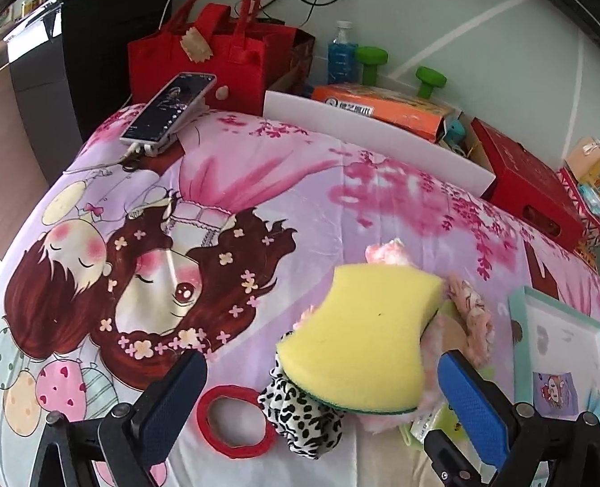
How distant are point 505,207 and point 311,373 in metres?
0.54

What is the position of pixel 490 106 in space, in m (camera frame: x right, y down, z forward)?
(0.485, -0.380, 0.531)

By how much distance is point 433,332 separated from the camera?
167 mm

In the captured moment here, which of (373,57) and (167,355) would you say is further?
(373,57)

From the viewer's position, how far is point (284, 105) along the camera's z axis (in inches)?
15.93

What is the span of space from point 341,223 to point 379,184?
0.320 feet

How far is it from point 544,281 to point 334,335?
1.326ft

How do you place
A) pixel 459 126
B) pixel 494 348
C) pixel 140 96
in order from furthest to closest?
pixel 459 126 > pixel 140 96 > pixel 494 348

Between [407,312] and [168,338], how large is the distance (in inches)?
6.90

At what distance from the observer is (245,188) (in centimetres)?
29.7

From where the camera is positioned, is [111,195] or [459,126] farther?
[459,126]

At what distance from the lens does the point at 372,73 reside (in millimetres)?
538

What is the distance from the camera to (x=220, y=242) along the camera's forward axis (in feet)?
0.82

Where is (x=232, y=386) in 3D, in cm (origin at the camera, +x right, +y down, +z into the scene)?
(-4.8, 9.7, 16.8)

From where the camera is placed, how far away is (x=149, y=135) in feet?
0.99

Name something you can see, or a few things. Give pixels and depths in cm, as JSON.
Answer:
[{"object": "sponge", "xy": [368, 337], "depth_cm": 13.2}]

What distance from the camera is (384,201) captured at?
325 mm

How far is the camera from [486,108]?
54.2 cm
